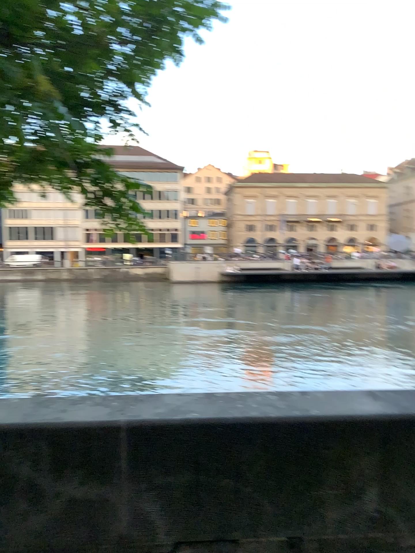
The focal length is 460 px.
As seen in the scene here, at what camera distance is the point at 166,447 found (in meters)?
2.21

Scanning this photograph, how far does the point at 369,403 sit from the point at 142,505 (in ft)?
4.00

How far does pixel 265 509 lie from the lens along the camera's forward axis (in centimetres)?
224

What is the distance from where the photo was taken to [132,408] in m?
2.31

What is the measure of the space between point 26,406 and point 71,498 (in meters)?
0.50

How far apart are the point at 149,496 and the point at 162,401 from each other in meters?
0.45

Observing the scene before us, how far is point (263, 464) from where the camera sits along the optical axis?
7.33 ft

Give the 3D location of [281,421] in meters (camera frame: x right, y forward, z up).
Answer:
(0.37, 2.24, -0.74)

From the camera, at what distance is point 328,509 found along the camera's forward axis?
2.26 meters

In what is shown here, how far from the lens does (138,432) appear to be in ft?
7.21

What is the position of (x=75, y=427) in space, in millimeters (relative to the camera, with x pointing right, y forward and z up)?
(-626, 2184, -752)

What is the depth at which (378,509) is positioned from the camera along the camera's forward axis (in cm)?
228

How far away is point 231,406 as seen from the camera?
7.61 feet

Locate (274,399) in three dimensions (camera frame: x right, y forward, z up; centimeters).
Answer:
(35, 233, -66)

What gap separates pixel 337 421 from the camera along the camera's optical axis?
7.41ft
